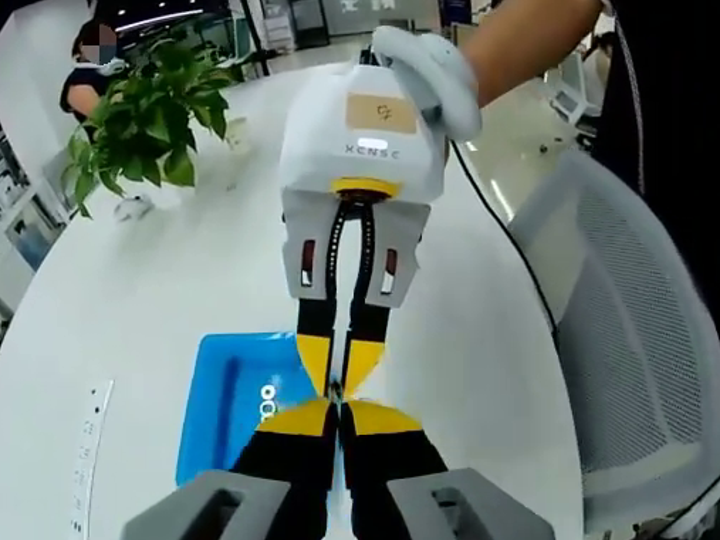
### What's the distance to the point at (x=236, y=256) from the camera position? Roughly is fine. Reply in plain English.
Close to 43cm.

### need distance the point at (x=526, y=391) to the point at (x=165, y=131)
Roughly is fine. Reply in plain English.
roughly 57cm

### Does the camera see the point at (x=526, y=391) at a greater distance than the point at (x=277, y=34)?
No.

